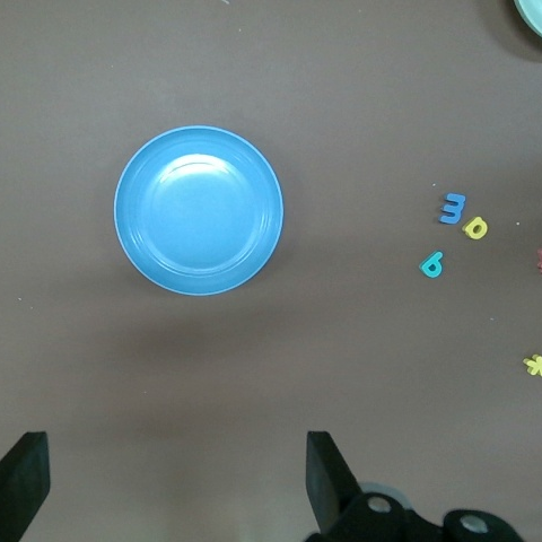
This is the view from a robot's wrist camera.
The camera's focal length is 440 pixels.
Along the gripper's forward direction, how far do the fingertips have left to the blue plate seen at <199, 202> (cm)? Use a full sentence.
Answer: Looking down the gripper's axis, the fingertips are behind the blue plate seen at <199, 202> by 37.5 centimetres.
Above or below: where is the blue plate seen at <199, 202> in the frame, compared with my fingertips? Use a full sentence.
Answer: In the frame, the blue plate seen at <199, 202> is above the fingertips.
